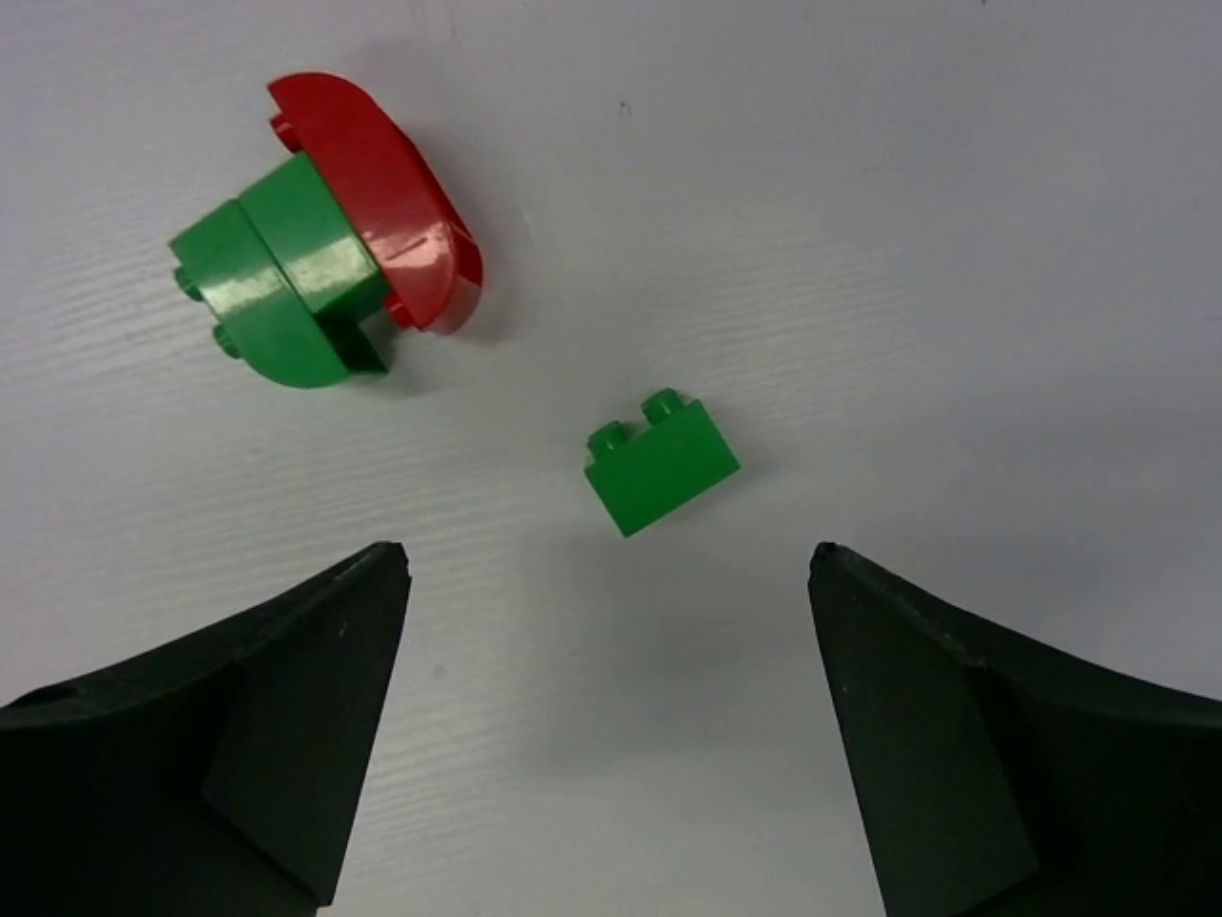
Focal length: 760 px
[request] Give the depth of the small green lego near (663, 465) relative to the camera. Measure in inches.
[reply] 6.8 in
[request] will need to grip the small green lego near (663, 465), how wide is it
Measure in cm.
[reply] 2.0 cm
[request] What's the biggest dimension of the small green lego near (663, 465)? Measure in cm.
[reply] 3.1 cm
